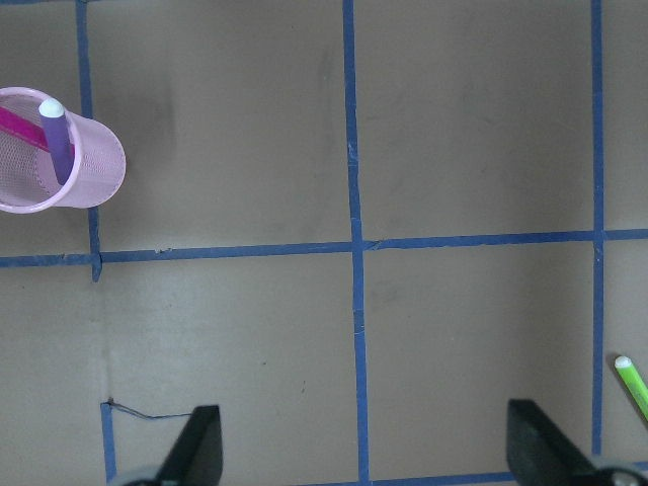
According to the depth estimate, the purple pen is 32 centimeters from the camera.
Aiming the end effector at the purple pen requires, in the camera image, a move up.
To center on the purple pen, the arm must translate left.
